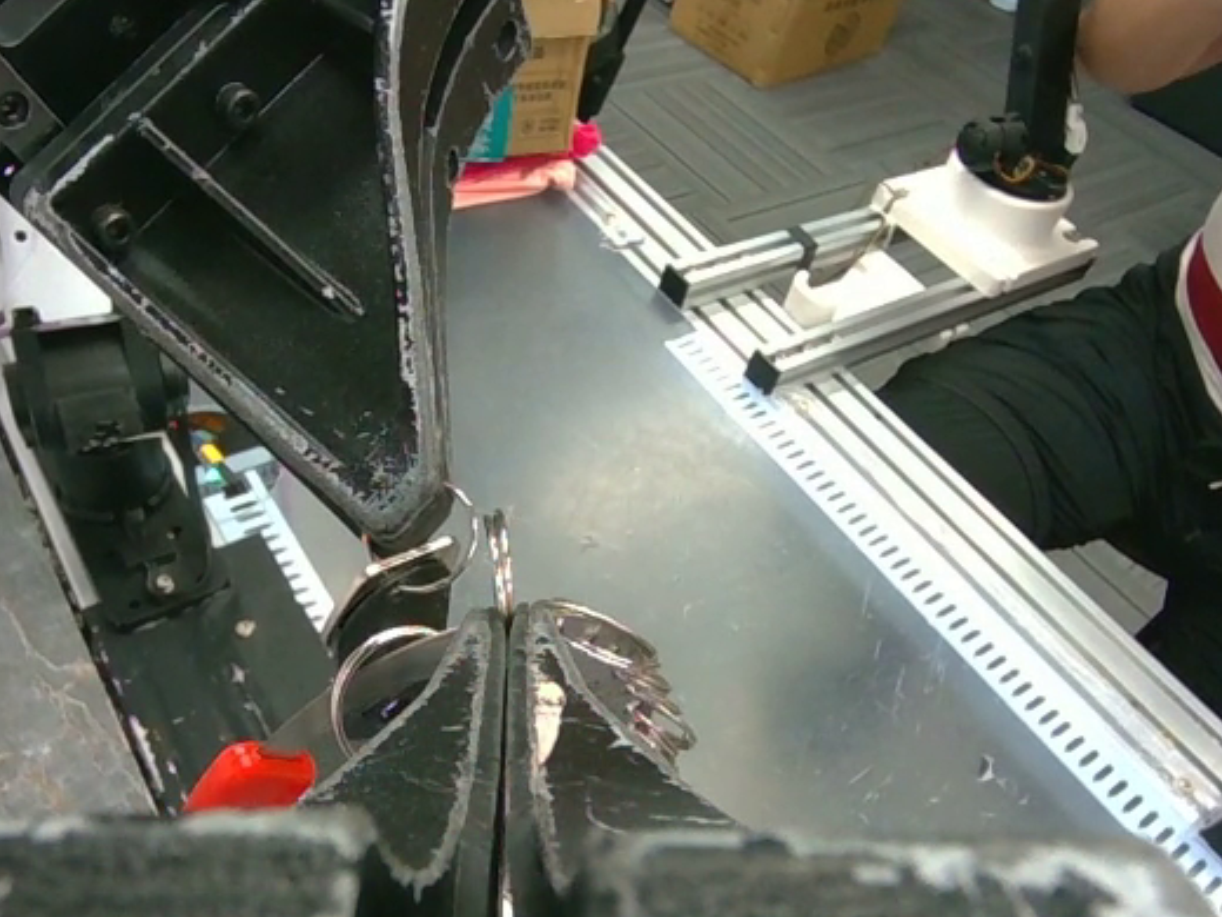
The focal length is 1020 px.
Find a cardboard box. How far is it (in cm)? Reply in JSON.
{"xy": [776, 27], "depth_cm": 277.4}
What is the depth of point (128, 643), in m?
0.560
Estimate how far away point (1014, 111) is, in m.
0.851
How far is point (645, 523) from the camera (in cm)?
67.7
